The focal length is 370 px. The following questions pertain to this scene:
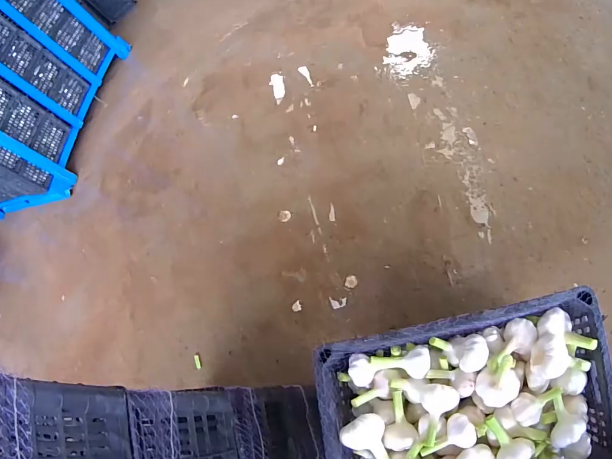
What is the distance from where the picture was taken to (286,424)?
0.737 metres

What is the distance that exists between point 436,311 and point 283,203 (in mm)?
610

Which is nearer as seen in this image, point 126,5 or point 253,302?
point 253,302

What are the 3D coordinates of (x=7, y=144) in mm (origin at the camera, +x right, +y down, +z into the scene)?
(-1573, -462, 1448)

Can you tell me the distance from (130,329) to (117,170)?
84.7cm

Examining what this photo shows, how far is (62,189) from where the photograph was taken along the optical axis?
1.775 meters

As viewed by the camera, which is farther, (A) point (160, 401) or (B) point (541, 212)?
(B) point (541, 212)

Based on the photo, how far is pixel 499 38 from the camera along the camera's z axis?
4.087 ft

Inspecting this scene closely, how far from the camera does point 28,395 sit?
25.9 cm

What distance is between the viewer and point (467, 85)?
1.184 metres

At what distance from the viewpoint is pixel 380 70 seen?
4.442 ft

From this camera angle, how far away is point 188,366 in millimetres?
1157

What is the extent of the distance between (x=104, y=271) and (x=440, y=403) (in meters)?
1.497

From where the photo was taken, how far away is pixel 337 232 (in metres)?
1.133

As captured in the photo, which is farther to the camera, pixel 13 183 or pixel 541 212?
pixel 13 183

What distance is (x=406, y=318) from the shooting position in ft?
3.170

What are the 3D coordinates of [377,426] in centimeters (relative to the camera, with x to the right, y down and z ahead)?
(10.6, 29.8, 50.0)

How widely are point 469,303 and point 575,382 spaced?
1.648 feet

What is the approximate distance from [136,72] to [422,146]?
6.279 feet

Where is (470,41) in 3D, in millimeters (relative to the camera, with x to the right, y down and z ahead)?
(661, -779, 1276)

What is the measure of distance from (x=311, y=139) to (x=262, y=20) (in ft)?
3.194

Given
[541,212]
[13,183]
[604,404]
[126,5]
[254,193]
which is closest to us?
[604,404]

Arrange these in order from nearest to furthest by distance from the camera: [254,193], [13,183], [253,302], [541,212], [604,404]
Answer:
[604,404], [541,212], [253,302], [254,193], [13,183]
